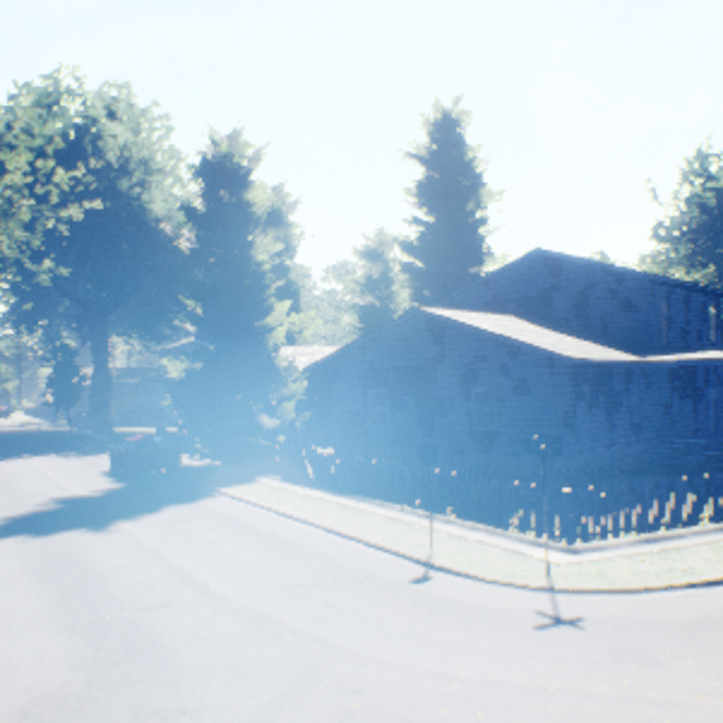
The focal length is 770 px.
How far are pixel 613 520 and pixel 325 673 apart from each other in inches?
408

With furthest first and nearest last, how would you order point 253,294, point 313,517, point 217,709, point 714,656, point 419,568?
point 253,294 > point 313,517 > point 419,568 > point 714,656 > point 217,709

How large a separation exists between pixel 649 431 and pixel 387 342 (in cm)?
1215

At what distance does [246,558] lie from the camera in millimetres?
16729

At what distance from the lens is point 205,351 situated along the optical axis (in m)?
35.2

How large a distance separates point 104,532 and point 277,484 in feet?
30.8

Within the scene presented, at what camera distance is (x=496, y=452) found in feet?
94.1

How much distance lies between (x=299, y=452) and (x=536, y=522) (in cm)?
1292

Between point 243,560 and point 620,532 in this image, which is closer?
point 243,560

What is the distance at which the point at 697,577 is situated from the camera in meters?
14.6

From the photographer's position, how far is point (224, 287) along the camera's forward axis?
34746 mm

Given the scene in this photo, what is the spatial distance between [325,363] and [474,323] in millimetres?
7666

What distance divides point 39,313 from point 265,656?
69.9 metres

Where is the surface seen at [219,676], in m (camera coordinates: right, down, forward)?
(-1.85, 4.04, 9.94)

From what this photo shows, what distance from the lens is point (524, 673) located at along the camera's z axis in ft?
33.1

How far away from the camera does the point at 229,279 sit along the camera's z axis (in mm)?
34503

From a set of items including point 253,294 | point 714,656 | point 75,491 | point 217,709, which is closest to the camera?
point 217,709

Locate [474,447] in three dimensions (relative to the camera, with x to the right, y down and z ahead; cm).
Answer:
(413, 320, 2928)

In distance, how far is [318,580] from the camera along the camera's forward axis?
14881 millimetres

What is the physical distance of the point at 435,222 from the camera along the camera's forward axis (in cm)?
5808

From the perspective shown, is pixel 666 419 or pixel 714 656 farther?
pixel 666 419

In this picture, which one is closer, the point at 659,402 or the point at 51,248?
the point at 659,402

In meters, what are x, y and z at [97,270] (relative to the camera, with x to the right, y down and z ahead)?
(-21.31, -7.34, 60.06)
